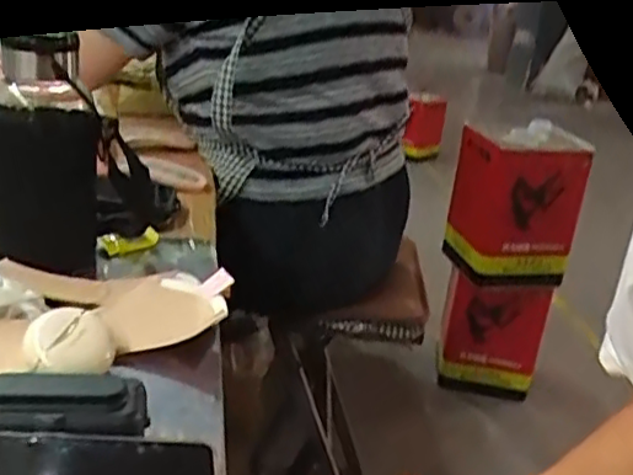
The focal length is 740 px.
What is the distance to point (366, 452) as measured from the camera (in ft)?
6.157

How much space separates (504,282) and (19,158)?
1397 millimetres

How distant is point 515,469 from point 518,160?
82.5cm

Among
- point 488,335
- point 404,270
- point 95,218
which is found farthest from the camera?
point 488,335

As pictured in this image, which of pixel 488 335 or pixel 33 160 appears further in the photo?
pixel 488 335

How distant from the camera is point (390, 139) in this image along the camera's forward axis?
41.16 inches

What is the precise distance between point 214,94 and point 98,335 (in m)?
0.443

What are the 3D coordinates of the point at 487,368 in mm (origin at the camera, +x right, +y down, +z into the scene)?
(451, 347, 1976)

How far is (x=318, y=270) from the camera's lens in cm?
100.6

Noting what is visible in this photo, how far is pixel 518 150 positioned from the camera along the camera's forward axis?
1673mm

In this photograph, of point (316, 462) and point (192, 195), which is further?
point (316, 462)

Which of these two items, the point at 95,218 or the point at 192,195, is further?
the point at 192,195

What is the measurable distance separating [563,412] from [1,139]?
1.822 meters

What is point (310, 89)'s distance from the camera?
870 mm

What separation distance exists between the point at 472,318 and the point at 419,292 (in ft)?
2.280

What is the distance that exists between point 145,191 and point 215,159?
23.9 cm

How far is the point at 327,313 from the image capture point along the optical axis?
1.055 m

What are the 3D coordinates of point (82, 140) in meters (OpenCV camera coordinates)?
(-0.205, -0.085, 0.634)

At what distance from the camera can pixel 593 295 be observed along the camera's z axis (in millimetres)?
2217

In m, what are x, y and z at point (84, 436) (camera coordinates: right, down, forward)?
(-0.136, 0.116, 0.423)

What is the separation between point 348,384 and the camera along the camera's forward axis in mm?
1903

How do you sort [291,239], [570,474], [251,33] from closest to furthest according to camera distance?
1. [570,474]
2. [251,33]
3. [291,239]

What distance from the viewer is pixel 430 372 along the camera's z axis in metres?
2.023
